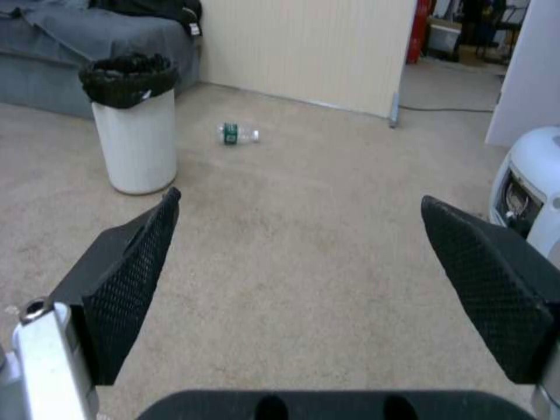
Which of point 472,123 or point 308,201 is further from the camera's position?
point 472,123

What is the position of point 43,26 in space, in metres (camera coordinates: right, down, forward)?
(-0.913, -0.538, 1.085)

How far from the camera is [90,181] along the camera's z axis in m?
0.866

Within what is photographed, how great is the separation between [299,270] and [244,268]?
0.412 ft

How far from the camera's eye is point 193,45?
5.376ft

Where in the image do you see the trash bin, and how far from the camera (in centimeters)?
(135,133), 75.5 centimeters

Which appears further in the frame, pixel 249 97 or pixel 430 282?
pixel 249 97

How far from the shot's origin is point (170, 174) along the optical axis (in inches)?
34.37

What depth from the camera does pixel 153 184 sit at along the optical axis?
833mm

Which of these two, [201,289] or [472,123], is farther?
[472,123]

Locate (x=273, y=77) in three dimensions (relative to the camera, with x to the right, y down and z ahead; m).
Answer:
(-0.044, -0.610, 1.725)

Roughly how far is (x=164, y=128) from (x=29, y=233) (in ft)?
1.210

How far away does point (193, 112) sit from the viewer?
1407mm

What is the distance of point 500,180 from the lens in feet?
2.605

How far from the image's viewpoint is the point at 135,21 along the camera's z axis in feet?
4.213

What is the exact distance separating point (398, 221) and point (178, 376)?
657mm

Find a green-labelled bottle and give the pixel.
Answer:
[238, 133]

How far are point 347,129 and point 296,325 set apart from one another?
1.050m

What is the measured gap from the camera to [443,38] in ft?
12.383
